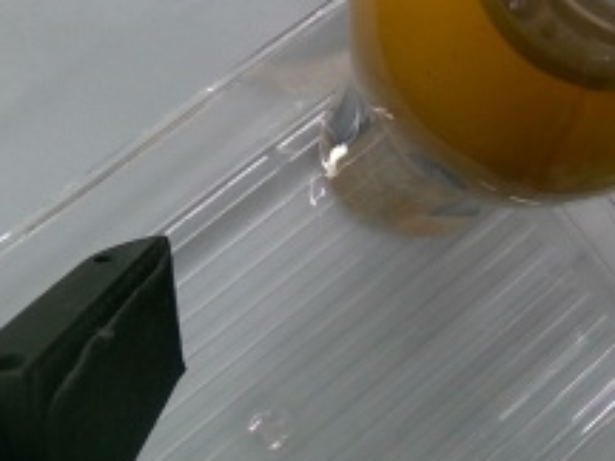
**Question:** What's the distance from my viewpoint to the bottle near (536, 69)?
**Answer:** 74 mm

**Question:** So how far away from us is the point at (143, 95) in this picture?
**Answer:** 212 mm

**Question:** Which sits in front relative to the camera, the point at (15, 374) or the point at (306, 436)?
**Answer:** the point at (15, 374)

